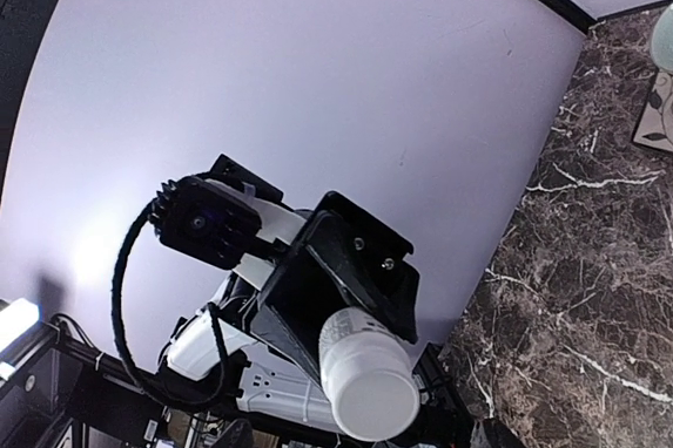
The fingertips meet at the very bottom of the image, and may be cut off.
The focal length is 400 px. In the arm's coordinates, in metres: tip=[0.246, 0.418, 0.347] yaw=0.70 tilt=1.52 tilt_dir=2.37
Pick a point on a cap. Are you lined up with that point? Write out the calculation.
Cap: pixel (371, 394)
Going straight down, the gripper lands: right of the picture
Offset right in the picture ~ -0.008 m
Offset up in the picture ~ 0.023 m
Picture right, in the arm's axes = (cos(yaw), sin(yaw)) = (cos(0.70), sin(0.70)) = (0.765, 0.644)
Picture up, in the arm's axes = (-sin(yaw), cos(yaw)) = (-0.644, 0.765)
Move = offset right * picture right + offset up * picture up = -0.008 * (0.765, 0.644) + 0.023 * (-0.644, 0.765) = (-0.021, 0.012) m
Target = tip + move = (0.246, 0.418) + (-0.021, 0.012) = (0.225, 0.430) m
Length of the move = sqrt((-0.021)**2 + 0.012**2) = 0.024 m
Lined up (within 0.02 m)? 0.024 >= 0.02, so no
